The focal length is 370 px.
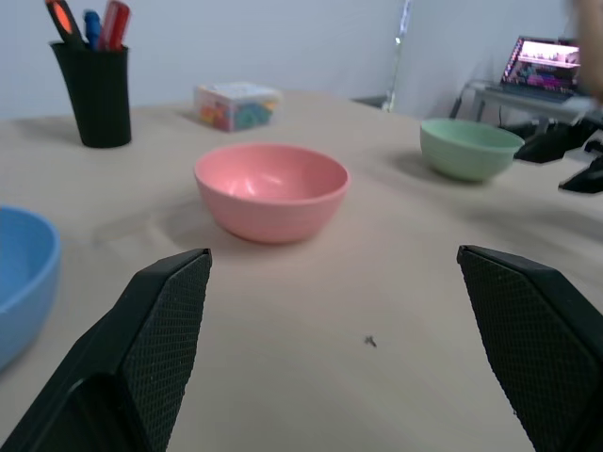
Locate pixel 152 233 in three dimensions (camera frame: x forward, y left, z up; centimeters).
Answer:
(33.4, 13.6, -0.3)

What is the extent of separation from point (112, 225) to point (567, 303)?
13.94 inches

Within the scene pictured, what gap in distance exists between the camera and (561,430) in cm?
6.3

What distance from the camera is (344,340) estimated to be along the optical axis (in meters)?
0.244

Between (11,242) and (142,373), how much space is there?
0.234 meters

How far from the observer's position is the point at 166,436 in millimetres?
70

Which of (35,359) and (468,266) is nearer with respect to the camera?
(468,266)

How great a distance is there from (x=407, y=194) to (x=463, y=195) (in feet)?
0.250

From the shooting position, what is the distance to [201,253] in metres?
0.098

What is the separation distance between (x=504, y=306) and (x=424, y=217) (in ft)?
1.109

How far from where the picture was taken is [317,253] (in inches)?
12.78

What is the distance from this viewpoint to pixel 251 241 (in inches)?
13.00

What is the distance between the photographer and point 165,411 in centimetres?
6.9

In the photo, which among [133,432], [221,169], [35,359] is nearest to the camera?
[133,432]

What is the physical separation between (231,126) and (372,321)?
1.458 feet

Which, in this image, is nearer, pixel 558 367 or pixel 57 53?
pixel 558 367

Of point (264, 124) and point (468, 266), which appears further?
point (264, 124)

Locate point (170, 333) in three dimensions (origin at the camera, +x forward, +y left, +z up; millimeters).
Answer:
(72, 26, -20)

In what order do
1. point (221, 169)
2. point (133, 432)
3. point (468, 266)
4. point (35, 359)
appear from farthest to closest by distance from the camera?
point (221, 169) > point (35, 359) > point (468, 266) > point (133, 432)

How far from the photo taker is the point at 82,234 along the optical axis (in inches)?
12.82

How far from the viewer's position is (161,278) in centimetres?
7.4

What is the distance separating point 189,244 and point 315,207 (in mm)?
116

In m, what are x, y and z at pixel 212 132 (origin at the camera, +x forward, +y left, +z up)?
(0.612, 0.149, 0.162)
